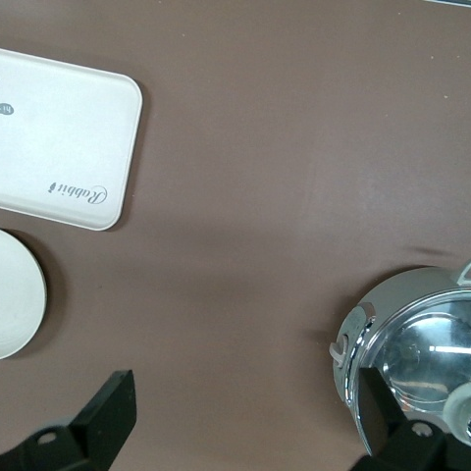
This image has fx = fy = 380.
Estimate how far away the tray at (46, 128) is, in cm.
54.8
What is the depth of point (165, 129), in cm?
53.4
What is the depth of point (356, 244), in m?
0.53
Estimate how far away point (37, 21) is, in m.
0.54
